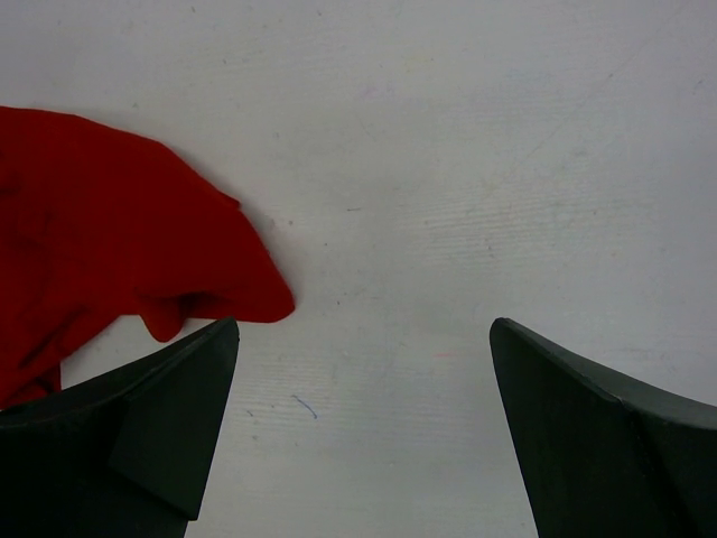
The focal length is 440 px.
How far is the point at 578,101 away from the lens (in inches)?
10.91

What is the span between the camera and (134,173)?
30.1cm

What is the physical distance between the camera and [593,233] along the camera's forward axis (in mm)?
273

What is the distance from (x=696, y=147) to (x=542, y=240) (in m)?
0.10

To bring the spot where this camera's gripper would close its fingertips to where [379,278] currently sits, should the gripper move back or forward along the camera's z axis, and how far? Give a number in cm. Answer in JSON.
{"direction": "forward", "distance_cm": 15.6}

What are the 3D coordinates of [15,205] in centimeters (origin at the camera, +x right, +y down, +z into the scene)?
(-27.5, -5.5, 34.0)

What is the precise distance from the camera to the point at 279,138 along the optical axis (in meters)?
0.33

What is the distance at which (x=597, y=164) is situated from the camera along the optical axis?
0.27 m

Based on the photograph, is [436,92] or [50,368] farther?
[50,368]

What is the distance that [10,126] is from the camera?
13.11 inches

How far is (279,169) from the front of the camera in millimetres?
325

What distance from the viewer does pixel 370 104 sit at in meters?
0.31

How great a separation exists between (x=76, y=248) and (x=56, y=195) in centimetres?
4.1

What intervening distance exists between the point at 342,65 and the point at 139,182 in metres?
0.16

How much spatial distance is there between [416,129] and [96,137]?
0.23 m

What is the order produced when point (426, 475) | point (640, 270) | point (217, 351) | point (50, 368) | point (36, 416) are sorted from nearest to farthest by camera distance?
point (36, 416) < point (217, 351) < point (640, 270) < point (426, 475) < point (50, 368)

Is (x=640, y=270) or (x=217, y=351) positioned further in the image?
(x=640, y=270)

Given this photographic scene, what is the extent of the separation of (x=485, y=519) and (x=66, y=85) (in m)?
0.48

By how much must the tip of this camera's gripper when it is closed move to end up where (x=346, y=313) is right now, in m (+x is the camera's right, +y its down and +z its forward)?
(-0.013, 0.008, 0.161)

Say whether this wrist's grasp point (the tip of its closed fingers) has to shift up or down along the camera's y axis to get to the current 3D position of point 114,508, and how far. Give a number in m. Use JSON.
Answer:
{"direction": "down", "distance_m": 0.024}

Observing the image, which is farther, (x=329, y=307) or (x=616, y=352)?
(x=329, y=307)

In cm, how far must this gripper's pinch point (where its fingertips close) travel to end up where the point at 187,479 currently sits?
6.8

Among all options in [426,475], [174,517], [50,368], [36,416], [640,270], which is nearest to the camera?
[36,416]

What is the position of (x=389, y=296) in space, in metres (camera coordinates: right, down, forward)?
(0.015, 0.014, 0.303)

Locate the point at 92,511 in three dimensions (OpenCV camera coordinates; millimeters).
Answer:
(-46, 39, 73)

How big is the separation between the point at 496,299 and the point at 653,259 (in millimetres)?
96

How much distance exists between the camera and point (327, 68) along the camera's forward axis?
12.53 inches
